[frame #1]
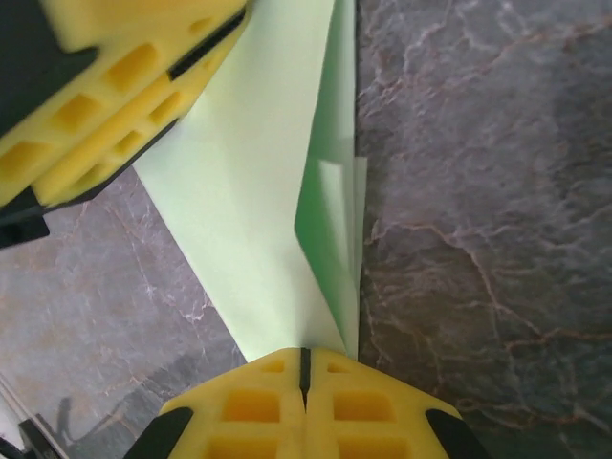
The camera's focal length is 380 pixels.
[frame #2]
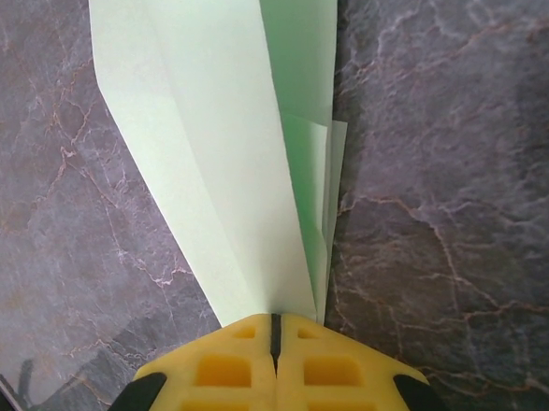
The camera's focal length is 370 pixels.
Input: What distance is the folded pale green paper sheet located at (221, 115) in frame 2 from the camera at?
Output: about 8.7 cm
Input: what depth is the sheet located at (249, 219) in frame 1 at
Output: about 9.4 cm
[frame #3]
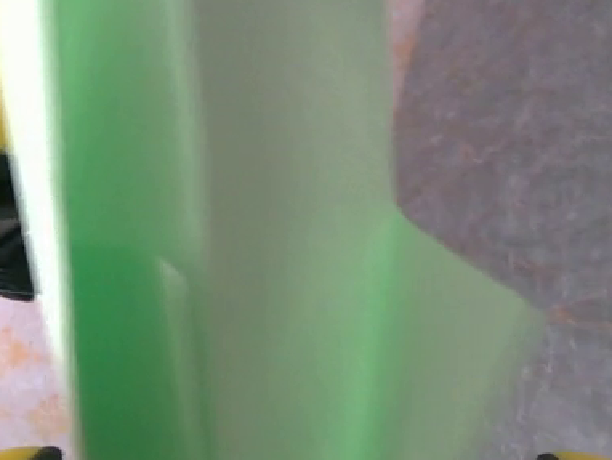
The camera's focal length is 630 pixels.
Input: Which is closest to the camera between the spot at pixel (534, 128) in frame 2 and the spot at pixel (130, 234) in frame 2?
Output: the spot at pixel (534, 128) in frame 2
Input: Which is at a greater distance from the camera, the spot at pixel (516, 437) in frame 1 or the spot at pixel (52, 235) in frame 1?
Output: the spot at pixel (52, 235) in frame 1
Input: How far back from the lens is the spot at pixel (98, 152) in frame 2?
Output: about 13.7 cm
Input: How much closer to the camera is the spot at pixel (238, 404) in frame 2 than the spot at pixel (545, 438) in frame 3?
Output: 28.3 cm
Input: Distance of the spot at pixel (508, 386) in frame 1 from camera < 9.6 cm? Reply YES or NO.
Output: YES
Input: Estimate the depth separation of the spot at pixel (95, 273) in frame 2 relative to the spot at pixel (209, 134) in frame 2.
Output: about 7.2 cm
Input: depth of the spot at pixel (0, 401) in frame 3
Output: about 62.6 cm
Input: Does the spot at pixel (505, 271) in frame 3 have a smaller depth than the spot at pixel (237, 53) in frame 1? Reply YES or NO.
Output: NO
